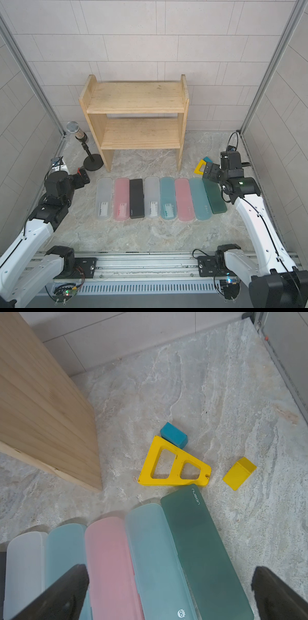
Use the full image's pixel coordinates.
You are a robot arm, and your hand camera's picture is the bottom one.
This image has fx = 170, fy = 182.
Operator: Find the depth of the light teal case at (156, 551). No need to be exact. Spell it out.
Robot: twenty-nine centimetres
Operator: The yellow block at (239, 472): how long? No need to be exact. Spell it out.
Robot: five centimetres
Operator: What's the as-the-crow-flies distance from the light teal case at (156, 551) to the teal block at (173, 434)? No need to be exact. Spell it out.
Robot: twenty centimetres
